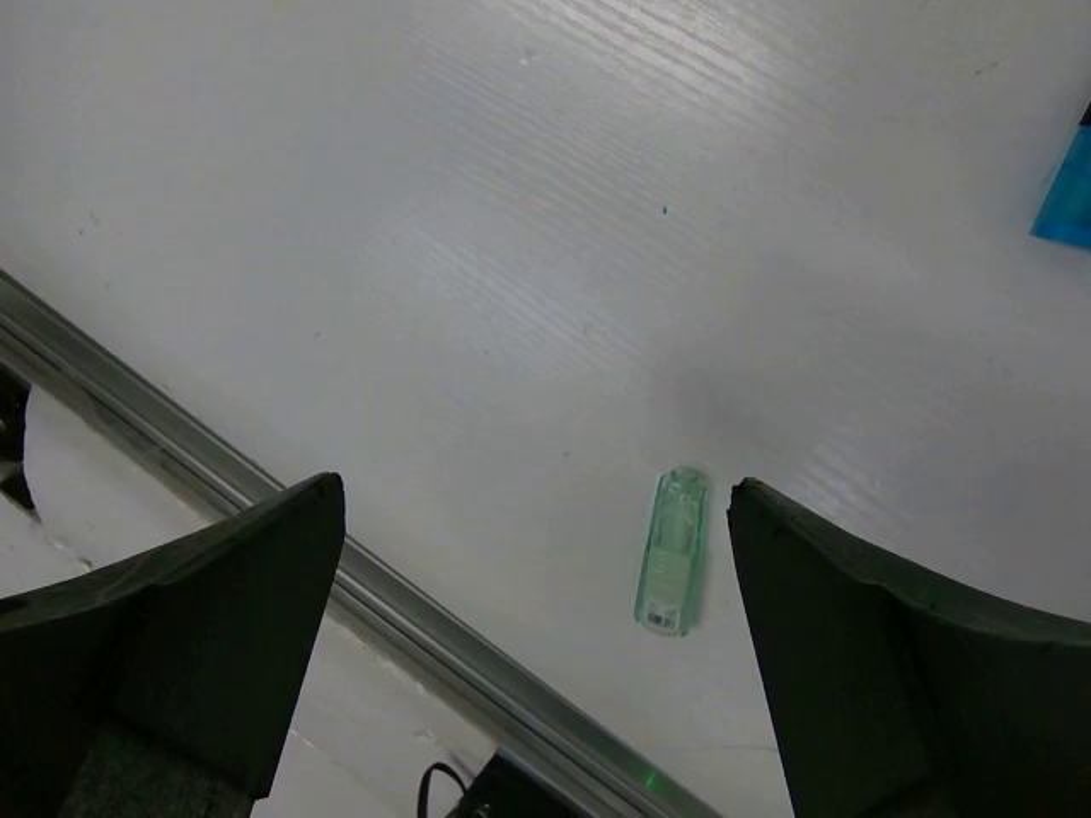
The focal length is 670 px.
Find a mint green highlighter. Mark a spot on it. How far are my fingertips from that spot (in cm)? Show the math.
Where the fingertips would meet: at (534, 490), depth ~ 14.9 cm
Mint green highlighter: at (669, 587), depth ~ 30.2 cm
Forward = object depth - fingertip depth = 30.2 - 14.9 = 15.3 cm
Right of the fingertips ~ 5.5 cm
Down from the fingertips ~ 6.4 cm
Total distance = sqrt(forward**2 + right**2 + down**2) = sqrt(15.3**2 + 5.5**2 + 6.4**2) = 17.5 cm
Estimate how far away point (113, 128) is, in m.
0.351
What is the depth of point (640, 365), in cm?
28.1
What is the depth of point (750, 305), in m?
0.254
